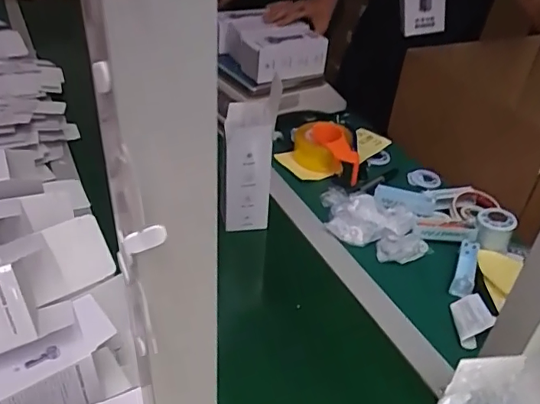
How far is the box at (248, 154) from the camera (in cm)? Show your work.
Edges: (275, 76), (258, 230)
Actual span ≈ 24.5 cm
Span in the image = sqrt((275 - 258)^2 + (230 - 76)^2) = 155 px
Focal length ≈ 510 px
Depth = focal length * actual span / span in the image = 510 * 24.5 / 155 = 80.6 cm
